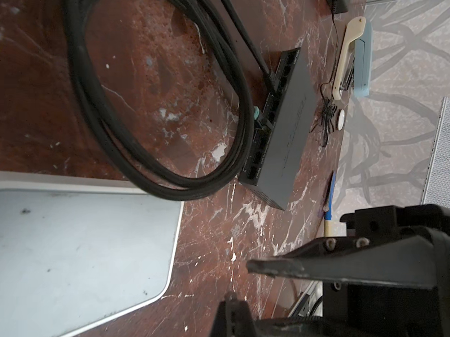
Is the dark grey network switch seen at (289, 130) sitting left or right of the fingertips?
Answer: right
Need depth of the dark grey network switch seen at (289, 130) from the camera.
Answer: 29 cm
